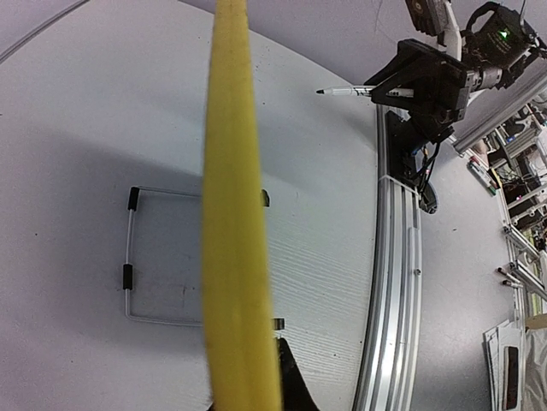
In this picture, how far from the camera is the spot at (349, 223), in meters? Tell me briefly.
About 0.433m from the camera.
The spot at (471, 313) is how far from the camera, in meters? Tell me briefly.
0.445m from the camera.
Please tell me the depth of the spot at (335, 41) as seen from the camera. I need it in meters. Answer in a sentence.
It's roughly 0.603m from the lens.
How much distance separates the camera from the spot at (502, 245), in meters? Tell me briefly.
Roughly 0.611m from the viewpoint.
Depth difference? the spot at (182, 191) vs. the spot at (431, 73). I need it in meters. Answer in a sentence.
My estimate is 0.111m.
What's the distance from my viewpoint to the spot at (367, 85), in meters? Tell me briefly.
Roughly 0.264m.
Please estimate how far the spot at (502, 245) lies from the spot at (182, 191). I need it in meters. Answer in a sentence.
The distance is about 0.806m.
